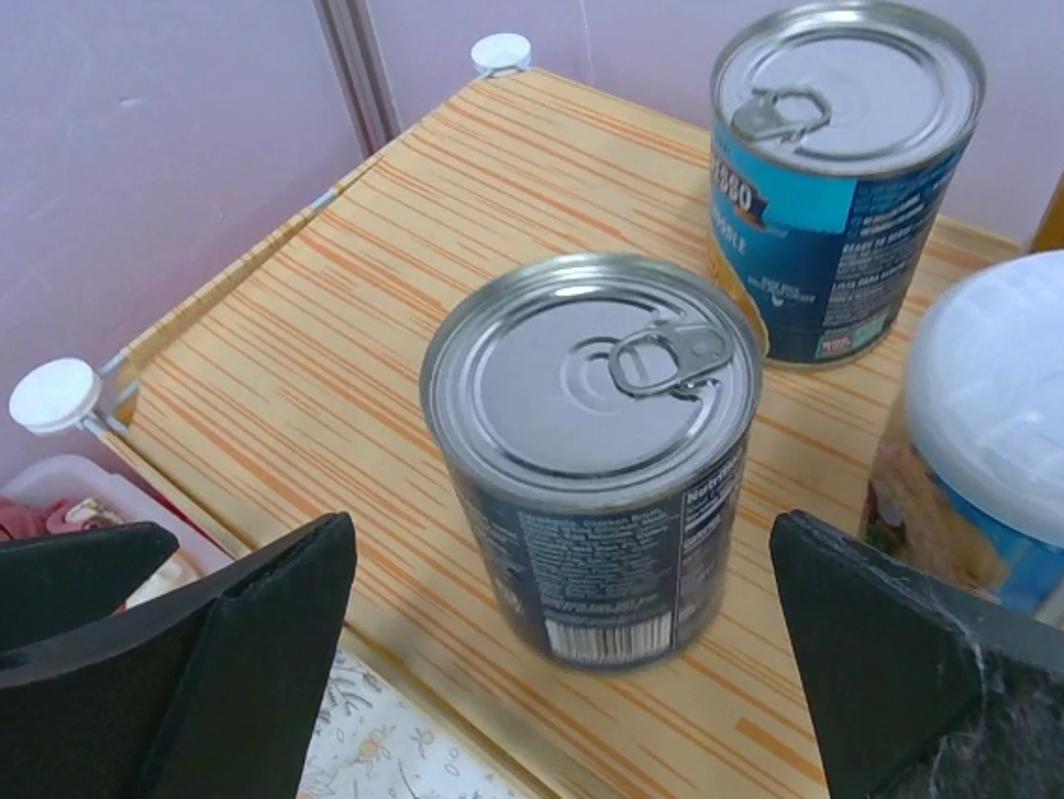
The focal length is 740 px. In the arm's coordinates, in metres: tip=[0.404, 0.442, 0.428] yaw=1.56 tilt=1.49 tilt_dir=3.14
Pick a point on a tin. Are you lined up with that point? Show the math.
Tin: at (591, 382)
Where the gripper would land if it went straight down: (586, 680)
Offset right in the picture ≈ 0.007 m
Offset up in the picture ≈ 0.045 m
Picture right, in the arm's axes = (cos(yaw), sin(yaw)) = (cos(1.56), sin(1.56)) = (0.011, 1.000)
Picture up, in the arm's axes = (-sin(yaw), cos(yaw)) = (-1.000, 0.011)
Move = offset right * picture right + offset up * picture up = 0.007 * (0.011, 1.000) + 0.045 * (-1.000, 0.011) = (-0.045, 0.007) m
Target = tip + move = (0.404, 0.442) + (-0.045, 0.007) = (0.359, 0.449) m
Distance to move = sqrt((-0.045)^2 + 0.007^2) = 0.046 m
Lined up (within 0.02 m)? 0.046 >= 0.02, so no
